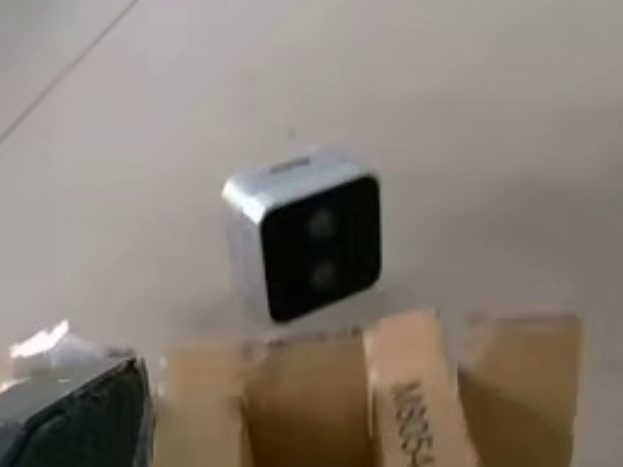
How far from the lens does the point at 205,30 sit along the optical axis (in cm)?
47.1

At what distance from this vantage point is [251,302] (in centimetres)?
27.5

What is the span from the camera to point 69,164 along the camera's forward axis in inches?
14.26

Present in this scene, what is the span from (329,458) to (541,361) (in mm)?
48

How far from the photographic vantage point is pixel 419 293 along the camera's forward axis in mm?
279

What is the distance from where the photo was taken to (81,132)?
386mm

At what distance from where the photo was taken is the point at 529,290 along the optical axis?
27.5 cm

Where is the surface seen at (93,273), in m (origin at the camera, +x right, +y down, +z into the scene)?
(-0.066, 0.013, 0.297)

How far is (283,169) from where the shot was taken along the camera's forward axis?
0.268 meters

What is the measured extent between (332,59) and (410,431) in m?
0.273

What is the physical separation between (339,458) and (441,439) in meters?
0.030

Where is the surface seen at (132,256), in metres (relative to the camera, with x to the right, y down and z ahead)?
(-0.055, 0.008, 0.304)

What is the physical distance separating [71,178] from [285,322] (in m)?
0.121

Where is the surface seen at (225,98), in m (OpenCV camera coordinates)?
(-0.034, -0.054, 0.404)

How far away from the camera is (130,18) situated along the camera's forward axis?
49.3 centimetres

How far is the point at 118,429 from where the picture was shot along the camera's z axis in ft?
0.309
